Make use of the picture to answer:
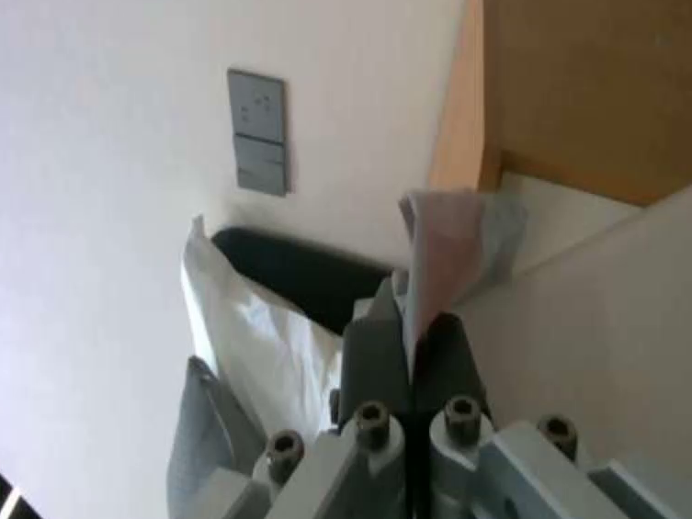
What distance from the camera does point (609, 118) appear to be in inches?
12.17

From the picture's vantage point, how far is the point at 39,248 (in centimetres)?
104.3

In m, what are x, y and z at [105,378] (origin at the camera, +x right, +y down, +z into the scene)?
(-0.720, 0.269, 1.361)

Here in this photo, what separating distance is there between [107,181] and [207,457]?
45.1cm

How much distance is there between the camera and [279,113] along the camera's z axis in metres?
0.710

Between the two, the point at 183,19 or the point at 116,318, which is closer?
the point at 183,19

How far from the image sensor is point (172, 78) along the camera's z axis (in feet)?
2.344

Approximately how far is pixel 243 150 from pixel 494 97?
0.536 m

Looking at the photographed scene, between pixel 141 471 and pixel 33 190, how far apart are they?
1.124 meters

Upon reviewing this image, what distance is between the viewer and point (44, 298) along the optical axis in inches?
45.85

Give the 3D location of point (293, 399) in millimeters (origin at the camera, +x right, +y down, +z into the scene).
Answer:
(-88, 178, 764)

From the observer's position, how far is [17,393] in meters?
1.543

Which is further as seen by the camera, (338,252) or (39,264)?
(39,264)

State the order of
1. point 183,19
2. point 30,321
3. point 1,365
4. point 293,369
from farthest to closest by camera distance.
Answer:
1. point 1,365
2. point 30,321
3. point 293,369
4. point 183,19

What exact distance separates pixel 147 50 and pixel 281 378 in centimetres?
44.8

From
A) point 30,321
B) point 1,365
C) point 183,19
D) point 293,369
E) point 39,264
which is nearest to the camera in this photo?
point 183,19

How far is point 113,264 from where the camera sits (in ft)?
3.354

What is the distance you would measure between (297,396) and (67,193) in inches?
22.60

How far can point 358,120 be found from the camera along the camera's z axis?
27.25 inches

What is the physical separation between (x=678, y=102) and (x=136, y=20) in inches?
26.92

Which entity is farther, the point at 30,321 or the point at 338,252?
the point at 30,321

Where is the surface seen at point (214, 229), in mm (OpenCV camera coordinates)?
(-258, -45, 895)

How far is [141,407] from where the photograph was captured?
56.17 inches
